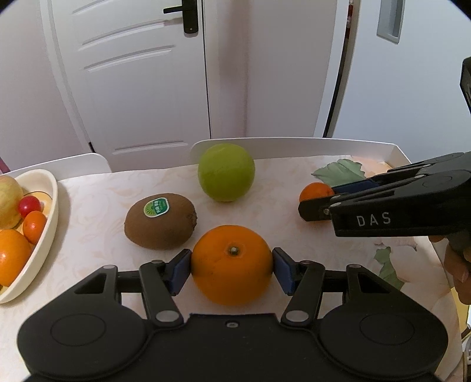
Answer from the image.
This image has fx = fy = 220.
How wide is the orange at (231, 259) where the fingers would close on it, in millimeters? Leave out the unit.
52
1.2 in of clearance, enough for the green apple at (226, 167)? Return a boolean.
false
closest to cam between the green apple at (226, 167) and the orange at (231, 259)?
orange
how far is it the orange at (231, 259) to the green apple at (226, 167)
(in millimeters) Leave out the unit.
90
